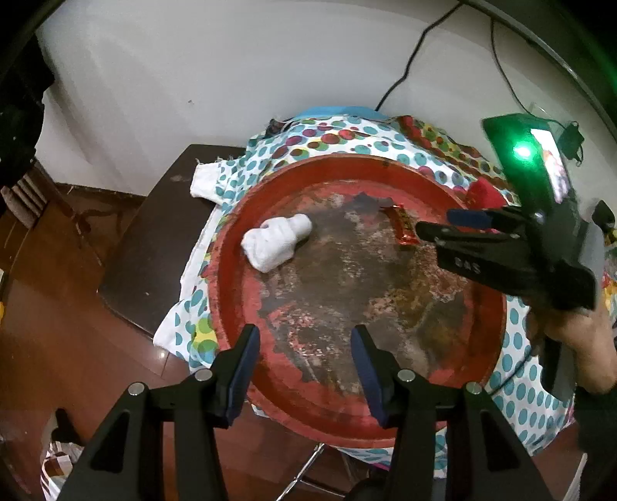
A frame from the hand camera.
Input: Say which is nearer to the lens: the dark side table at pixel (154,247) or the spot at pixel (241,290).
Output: the spot at pixel (241,290)
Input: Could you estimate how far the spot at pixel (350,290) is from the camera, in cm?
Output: around 23.9 cm
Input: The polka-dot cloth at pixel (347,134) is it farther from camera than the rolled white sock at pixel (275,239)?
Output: yes
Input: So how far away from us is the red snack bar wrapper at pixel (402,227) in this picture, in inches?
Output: around 10.0 in
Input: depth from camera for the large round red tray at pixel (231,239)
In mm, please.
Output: around 226 mm
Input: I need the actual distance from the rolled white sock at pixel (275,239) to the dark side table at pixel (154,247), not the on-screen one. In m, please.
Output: around 0.350 m
